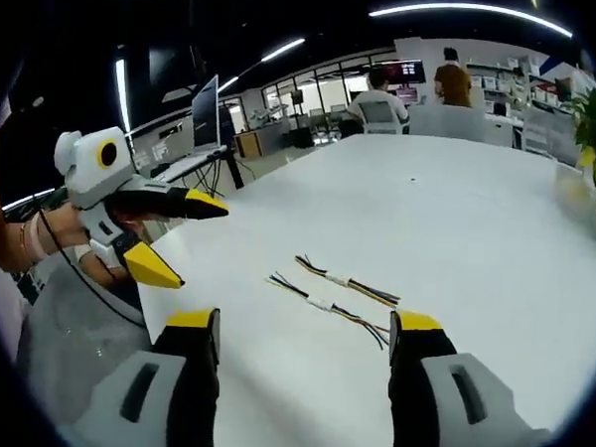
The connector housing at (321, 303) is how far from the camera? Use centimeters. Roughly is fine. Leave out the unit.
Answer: 23
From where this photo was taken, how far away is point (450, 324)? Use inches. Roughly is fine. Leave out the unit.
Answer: 6
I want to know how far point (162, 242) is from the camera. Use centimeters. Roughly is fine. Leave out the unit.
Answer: 48
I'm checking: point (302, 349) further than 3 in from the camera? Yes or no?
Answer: yes
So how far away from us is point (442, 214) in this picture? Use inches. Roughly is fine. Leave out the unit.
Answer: 12
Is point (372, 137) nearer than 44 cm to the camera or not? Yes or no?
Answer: no
